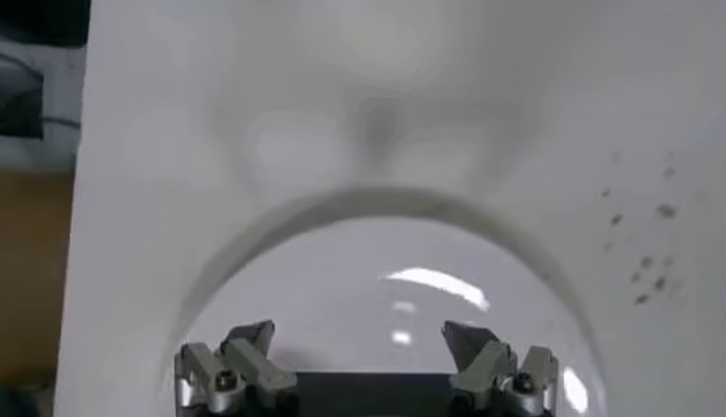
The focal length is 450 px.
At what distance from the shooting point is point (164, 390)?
29.3 centimetres

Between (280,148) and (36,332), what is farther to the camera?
(36,332)

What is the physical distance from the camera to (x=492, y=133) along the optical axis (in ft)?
1.13

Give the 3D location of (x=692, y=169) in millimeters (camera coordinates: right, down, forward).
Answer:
(253, -30, 359)

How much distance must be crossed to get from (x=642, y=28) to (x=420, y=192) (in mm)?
215

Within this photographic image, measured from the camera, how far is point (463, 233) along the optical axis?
318mm

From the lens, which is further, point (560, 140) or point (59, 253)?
point (59, 253)

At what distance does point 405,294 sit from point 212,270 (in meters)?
0.14

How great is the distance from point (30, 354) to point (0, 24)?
0.70 metres

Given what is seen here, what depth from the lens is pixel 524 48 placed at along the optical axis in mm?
351

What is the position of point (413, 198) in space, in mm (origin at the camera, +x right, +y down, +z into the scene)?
(37, -7, 338)

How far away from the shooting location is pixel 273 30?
33.4cm

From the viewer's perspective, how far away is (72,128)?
773mm

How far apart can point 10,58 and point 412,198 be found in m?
0.83

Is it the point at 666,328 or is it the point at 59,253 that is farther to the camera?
the point at 59,253

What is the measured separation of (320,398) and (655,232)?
0.32 meters

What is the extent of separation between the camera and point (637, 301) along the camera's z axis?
0.35m

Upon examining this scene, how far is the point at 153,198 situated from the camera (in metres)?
0.32

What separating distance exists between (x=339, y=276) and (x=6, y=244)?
1028 mm

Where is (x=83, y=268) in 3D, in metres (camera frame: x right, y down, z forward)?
(-0.202, 0.043, 0.310)

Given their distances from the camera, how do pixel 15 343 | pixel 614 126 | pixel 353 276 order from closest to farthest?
pixel 353 276, pixel 614 126, pixel 15 343

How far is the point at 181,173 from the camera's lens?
12.66 inches

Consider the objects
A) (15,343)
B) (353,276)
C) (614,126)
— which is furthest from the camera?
(15,343)
